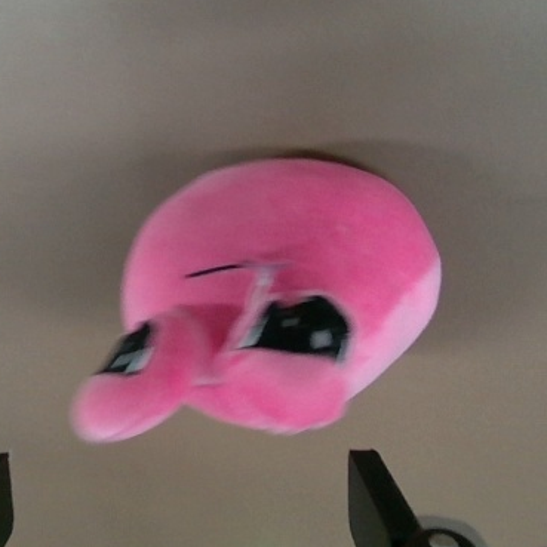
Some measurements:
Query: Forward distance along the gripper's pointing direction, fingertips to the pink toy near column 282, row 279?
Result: It's 3.6 in.
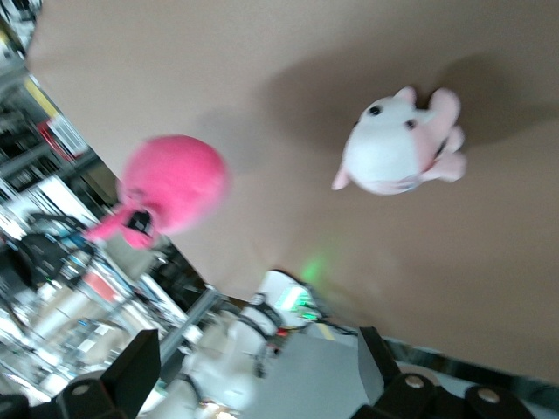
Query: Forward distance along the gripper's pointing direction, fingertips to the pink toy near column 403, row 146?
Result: It's 8.5 in.
